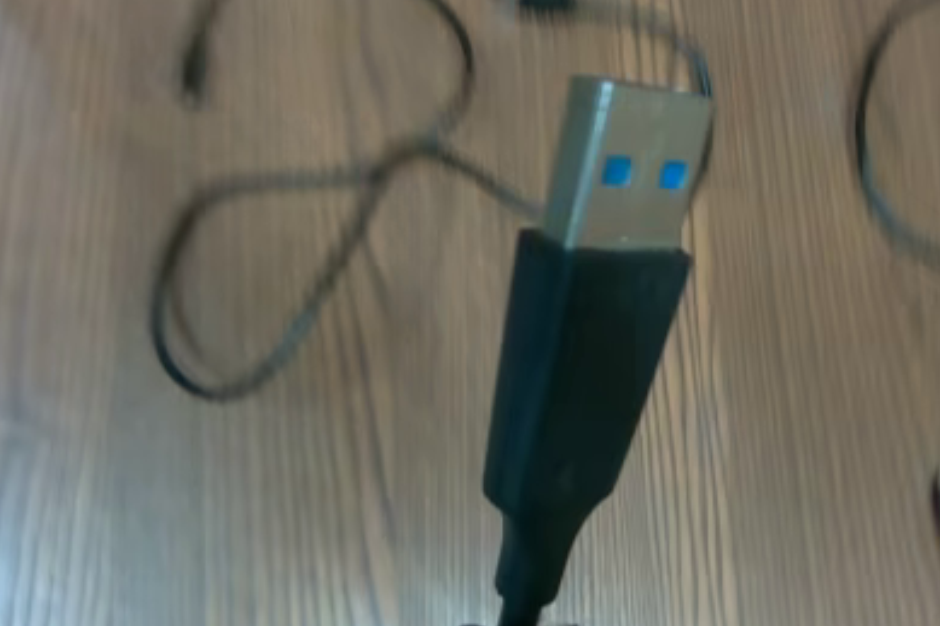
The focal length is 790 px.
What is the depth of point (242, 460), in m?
0.342
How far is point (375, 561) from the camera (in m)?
0.347
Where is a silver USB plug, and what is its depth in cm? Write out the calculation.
Location: (636, 126)
Opposite edges: (611, 248), (644, 85)
Apparent size = sqrt((644 - 611)^2 + (248 - 85)^2) = 166 px
True size: about 1.5 cm
Distance = focal length * true size / apparent size = 790 * 1.5 / 166 = 7.1 cm
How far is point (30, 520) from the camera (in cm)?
32.1
